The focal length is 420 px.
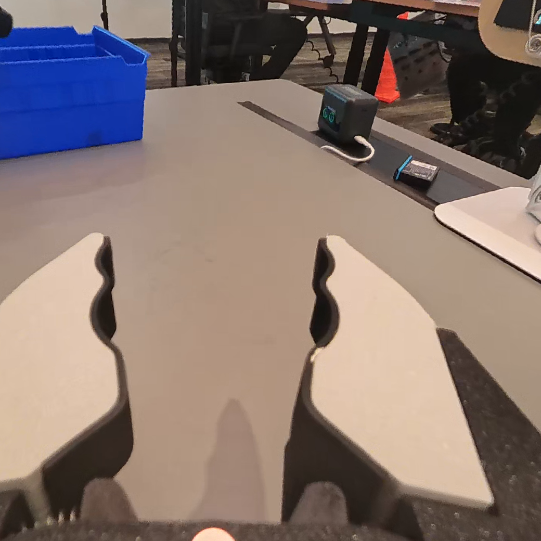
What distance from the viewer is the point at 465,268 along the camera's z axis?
0.379 meters

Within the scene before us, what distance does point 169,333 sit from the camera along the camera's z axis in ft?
0.889

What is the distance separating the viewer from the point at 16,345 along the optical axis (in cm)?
7.7

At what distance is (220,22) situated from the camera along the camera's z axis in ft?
7.296

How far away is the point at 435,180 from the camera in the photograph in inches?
20.71

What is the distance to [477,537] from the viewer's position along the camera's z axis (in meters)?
0.060

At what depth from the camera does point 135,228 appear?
0.364 m

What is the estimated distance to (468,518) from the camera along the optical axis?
6.2cm

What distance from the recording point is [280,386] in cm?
25.1
